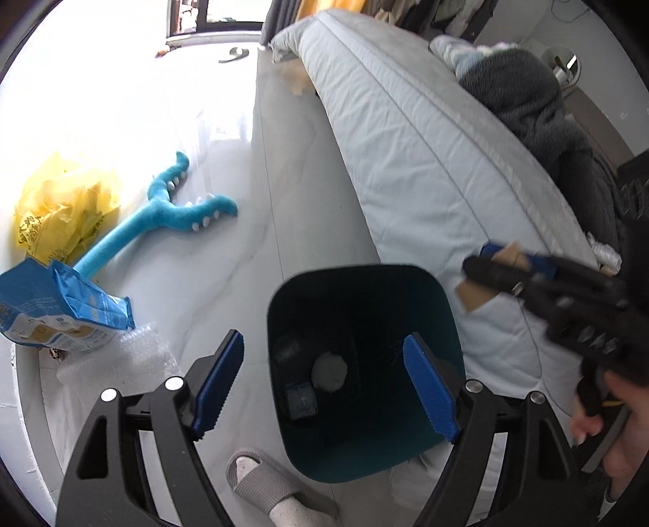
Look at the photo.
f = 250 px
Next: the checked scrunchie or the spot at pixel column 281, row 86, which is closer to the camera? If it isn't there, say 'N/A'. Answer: N/A
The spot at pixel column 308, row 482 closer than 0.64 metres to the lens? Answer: yes
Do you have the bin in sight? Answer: yes
